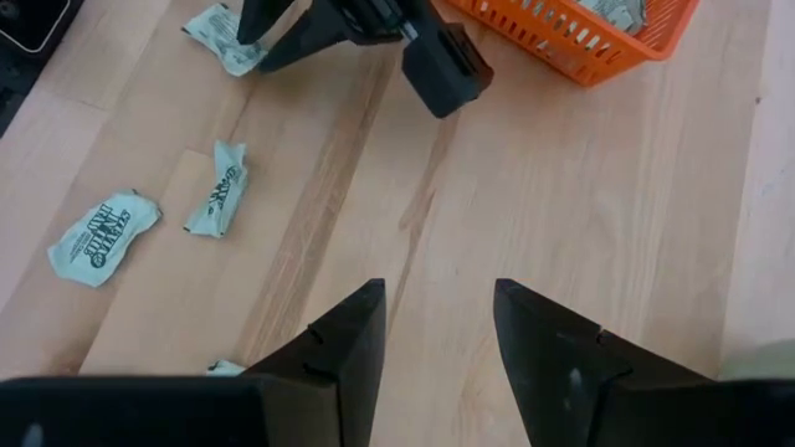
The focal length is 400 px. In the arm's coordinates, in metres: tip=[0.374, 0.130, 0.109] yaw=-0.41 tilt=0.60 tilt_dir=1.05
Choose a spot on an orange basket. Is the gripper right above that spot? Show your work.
Orange basket: pixel (591, 51)
Where the gripper would land: (404, 309)
Gap right in the picture ≈ 0.100 m
Gap up in the picture ≈ 0.138 m
Picture right, in the arm's axes = (cos(yaw), sin(yaw)) = (cos(-0.41), sin(-0.41)) = (0.917, -0.399)
Picture up, in the arm's axes = (-sin(yaw), cos(yaw)) = (0.399, 0.917)
Move = gap right * picture right + gap up * picture up = 0.100 * (0.917, -0.399) + 0.138 * (0.399, 0.917) = (0.147, 0.087) m
Goal = tip + move = (0.374, 0.130) + (0.147, 0.087) = (0.521, 0.217) m
Distance to move = sqrt(0.147^2 + 0.087^2) = 0.171 m
Lined up (within 0.02 m)? 0.171 >= 0.02, so no
